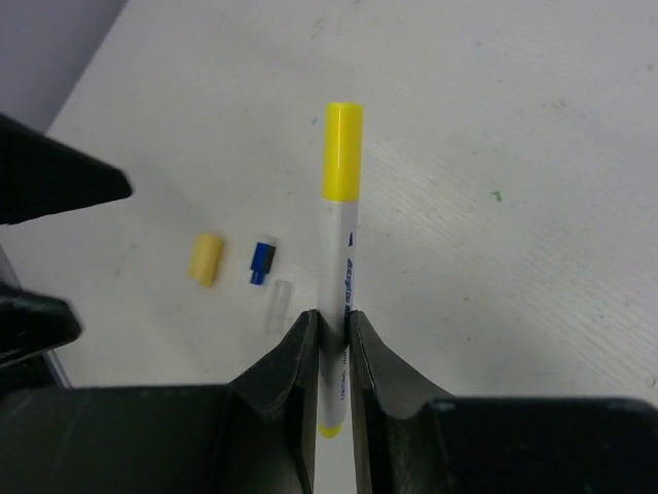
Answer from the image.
Query: Give the depth of the spot at pixel (421, 396) relative to the camera. (in mm)
Result: 73 mm
Query: Let me know the depth of the spot at pixel (436, 84). (in mm)
Result: 293 mm
Query: Please tell me the depth of the spot at pixel (398, 128) as seen from the camera. (in mm)
Result: 299 mm
Query: Which object lies further away from the lens, the spot at pixel (107, 219) or the spot at pixel (463, 110)?
Result: The spot at pixel (107, 219)
